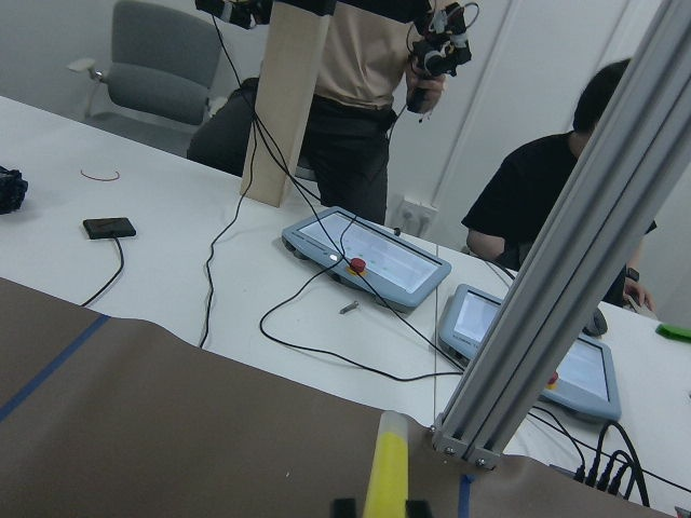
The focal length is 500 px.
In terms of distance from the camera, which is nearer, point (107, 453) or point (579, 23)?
point (107, 453)

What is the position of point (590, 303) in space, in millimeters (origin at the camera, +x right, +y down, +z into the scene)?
(199, 35, 407)

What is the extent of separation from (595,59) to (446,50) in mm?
1421

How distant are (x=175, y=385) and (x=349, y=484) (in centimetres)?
19.0

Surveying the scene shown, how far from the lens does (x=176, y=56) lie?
2170mm

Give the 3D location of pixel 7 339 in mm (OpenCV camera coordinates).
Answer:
(-323, 75, 476)

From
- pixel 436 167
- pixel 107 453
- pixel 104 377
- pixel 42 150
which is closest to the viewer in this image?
pixel 107 453

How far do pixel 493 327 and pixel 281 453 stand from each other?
224 millimetres

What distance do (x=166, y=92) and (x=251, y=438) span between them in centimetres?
201.8

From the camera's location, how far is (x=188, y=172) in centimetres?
115.1

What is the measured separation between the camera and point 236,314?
773mm

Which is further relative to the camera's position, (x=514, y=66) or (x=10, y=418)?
(x=514, y=66)

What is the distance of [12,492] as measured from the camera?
36.1 cm

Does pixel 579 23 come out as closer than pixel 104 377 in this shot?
No

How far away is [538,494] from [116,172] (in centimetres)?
96.9

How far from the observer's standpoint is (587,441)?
2.462 feet

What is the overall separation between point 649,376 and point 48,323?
101.1 cm

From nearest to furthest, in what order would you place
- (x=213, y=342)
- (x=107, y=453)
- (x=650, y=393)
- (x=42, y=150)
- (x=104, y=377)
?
1. (x=107, y=453)
2. (x=104, y=377)
3. (x=213, y=342)
4. (x=650, y=393)
5. (x=42, y=150)

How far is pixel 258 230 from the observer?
39.77 inches

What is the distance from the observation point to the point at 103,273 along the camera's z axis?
767 mm

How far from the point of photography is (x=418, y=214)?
2467 mm

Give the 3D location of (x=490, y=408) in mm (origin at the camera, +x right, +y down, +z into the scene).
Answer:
(136, 138, 471)

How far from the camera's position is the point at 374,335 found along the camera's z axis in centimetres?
82.9
